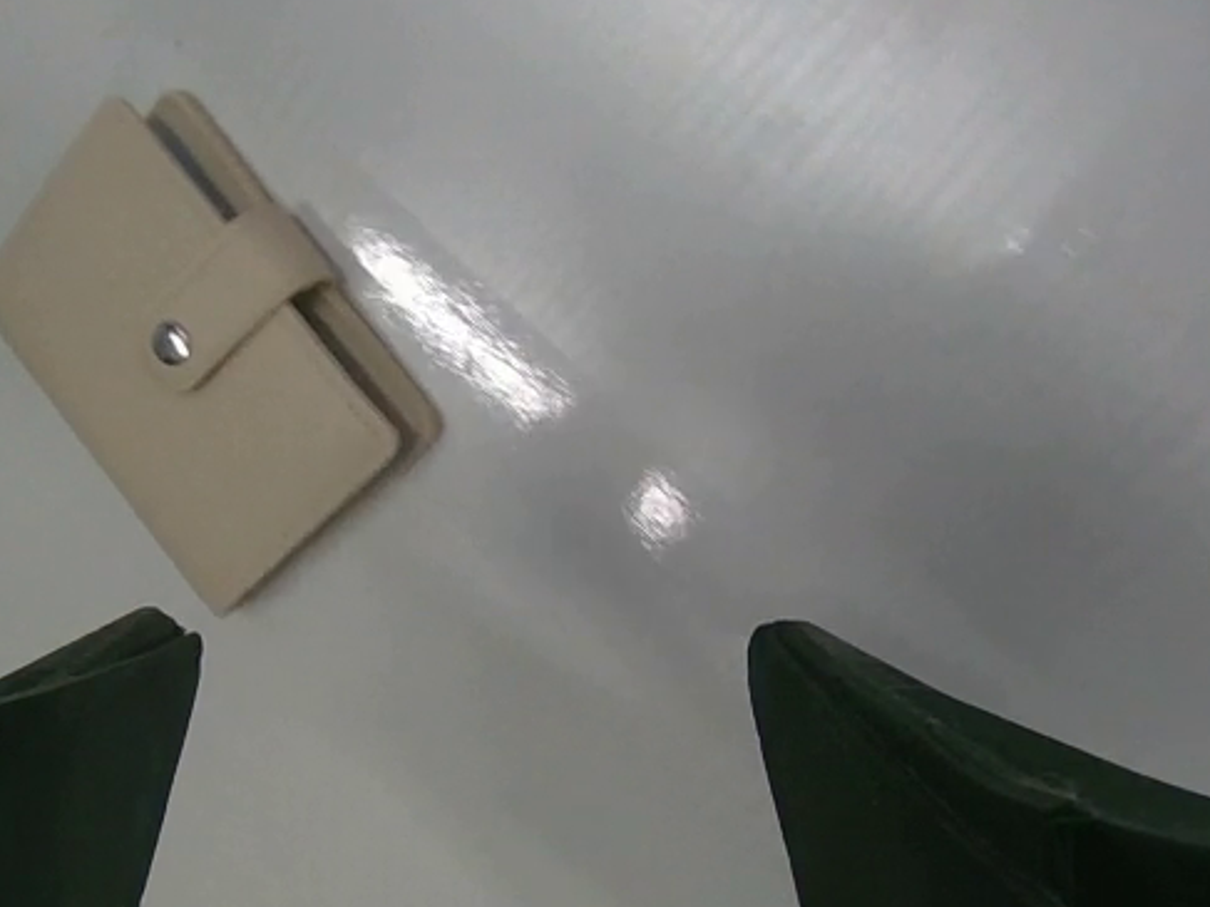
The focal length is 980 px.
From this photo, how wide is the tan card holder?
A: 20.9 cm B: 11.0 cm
B
